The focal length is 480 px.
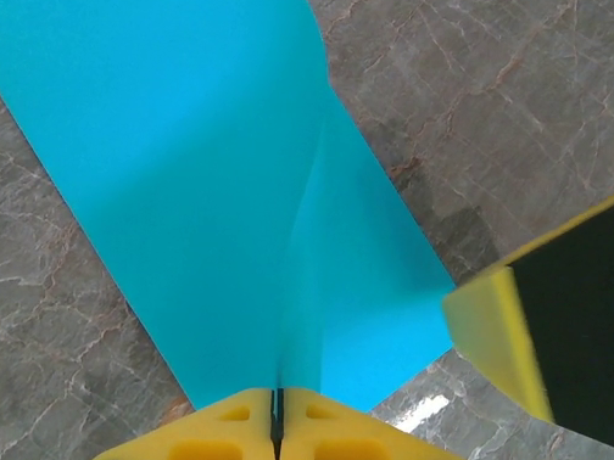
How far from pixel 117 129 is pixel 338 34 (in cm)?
8.4

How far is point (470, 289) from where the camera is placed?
120 mm

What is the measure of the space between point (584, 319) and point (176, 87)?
0.129 metres

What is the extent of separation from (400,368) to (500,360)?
0.050m

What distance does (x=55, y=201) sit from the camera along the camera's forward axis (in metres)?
0.139

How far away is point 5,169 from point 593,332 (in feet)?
0.512

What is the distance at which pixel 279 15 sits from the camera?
0.548ft

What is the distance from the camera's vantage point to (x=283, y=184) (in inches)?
6.25

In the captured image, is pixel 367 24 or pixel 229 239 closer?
pixel 229 239

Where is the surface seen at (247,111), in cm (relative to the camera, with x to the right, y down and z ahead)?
(-2.0, -3.9, 15.9)

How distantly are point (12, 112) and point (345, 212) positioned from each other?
4.29 inches

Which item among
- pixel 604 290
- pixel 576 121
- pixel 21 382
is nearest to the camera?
pixel 604 290

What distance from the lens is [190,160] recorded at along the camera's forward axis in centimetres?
15.1

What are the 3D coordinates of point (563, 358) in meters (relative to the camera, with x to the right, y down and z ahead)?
(0.052, 0.026, 0.101)

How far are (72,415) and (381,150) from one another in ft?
0.427

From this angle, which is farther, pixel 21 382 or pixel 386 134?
pixel 386 134

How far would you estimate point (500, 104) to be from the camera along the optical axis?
0.611 feet

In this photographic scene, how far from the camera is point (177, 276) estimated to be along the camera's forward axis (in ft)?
0.477

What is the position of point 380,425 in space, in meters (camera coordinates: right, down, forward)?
(0.012, 0.031, 0.076)

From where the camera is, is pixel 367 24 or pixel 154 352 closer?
pixel 154 352

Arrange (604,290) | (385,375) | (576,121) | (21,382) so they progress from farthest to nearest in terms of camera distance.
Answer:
(576,121) → (385,375) → (21,382) → (604,290)

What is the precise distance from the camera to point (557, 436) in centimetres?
17.3

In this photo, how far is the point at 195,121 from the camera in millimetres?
153
